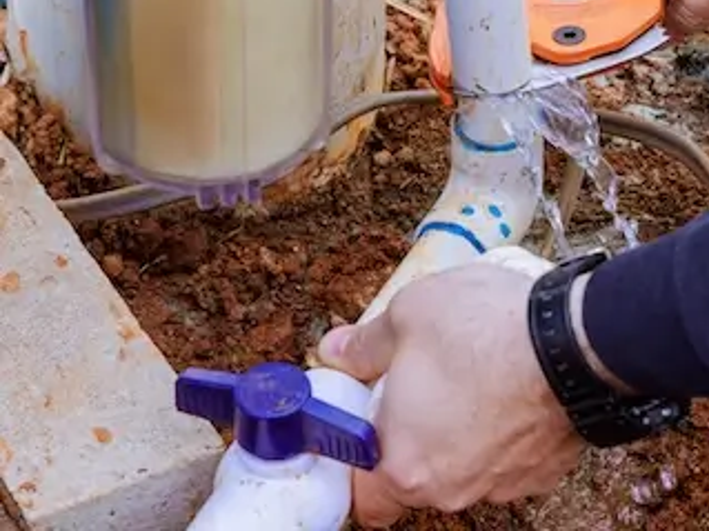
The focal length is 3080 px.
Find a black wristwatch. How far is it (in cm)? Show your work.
Pixel: (576, 372)
Endpoints: (538, 278), (632, 441)
Size in the image = sqrt((632 - 538)**2 + (441 - 278)**2) = 188 px
Physical size ~ 8.0 cm
Distance from the camera = focal length * physical size / size in the image = 3080 * 8.0 / 188 = 131.1 cm
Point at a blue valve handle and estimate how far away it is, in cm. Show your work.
Pixel: (276, 414)
Endpoints: (176, 381), (378, 449)
Size in the image = sqrt((378 - 176)**2 + (449 - 381)**2) = 213 px
Physical size ~ 9.5 cm
Distance from the camera = focal length * physical size / size in the image = 3080 * 9.5 / 213 = 137.4 cm
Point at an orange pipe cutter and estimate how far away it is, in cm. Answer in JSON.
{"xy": [583, 16], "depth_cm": 154.8}
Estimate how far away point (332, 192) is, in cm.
173.0
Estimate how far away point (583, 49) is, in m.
1.540
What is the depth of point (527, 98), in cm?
153.8
